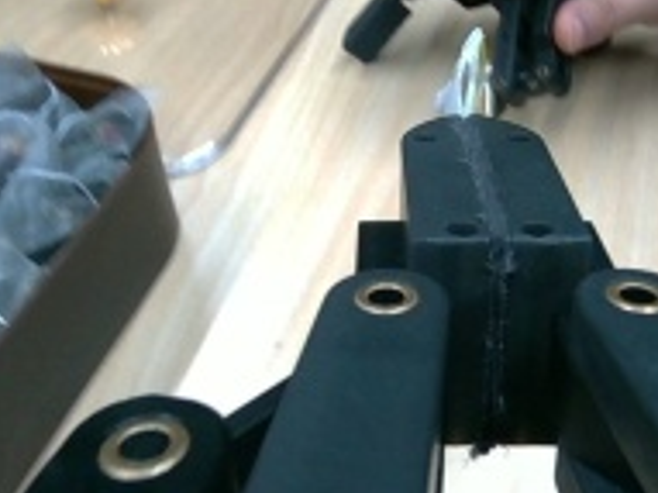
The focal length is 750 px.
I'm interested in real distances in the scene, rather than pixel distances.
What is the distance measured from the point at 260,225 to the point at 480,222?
0.26 meters

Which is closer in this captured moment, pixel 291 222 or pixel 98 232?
pixel 98 232

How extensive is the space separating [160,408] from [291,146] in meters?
0.32

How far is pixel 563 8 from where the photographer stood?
32.2cm

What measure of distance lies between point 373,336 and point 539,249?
0.03m

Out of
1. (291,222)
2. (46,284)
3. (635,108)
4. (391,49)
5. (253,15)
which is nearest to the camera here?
(46,284)

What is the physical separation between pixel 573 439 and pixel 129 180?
233 mm

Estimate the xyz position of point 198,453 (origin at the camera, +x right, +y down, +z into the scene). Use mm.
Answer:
(-10, 17, 64)

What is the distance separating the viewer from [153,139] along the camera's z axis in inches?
11.96

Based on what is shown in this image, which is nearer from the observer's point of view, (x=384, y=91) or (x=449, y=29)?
(x=384, y=91)

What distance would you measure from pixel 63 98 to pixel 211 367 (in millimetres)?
126

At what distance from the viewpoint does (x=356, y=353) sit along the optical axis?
71 mm

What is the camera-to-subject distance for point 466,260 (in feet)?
0.29

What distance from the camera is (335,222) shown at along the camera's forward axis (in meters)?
0.35

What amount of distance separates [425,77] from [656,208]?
148 mm

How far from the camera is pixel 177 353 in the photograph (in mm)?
308

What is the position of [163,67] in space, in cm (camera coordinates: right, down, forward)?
(-9.2, -10.2, 43.0)

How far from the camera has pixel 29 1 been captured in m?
0.48

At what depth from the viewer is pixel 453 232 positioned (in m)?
0.09

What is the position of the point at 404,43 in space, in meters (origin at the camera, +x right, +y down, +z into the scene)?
(0.046, -0.121, 0.439)

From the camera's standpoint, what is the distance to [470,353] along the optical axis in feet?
0.30

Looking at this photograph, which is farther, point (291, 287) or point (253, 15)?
point (253, 15)

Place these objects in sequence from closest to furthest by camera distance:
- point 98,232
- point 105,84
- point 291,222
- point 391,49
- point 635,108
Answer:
point 98,232 → point 105,84 → point 291,222 → point 635,108 → point 391,49
